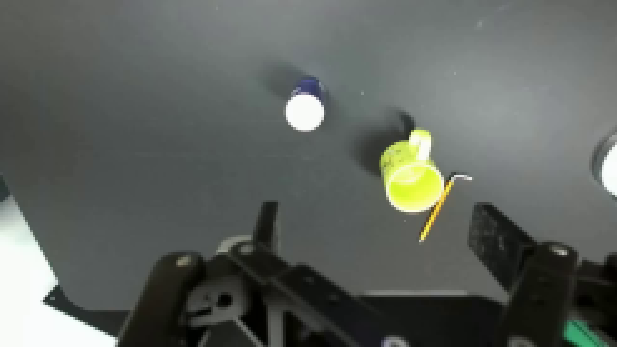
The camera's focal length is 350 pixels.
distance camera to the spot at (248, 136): 620mm
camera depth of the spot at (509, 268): 130mm
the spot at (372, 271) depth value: 742mm
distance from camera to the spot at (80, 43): 562mm
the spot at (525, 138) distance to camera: 594mm
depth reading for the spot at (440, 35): 530mm
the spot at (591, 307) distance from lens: 114mm
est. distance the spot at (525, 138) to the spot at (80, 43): 741mm
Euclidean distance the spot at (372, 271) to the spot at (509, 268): 637mm
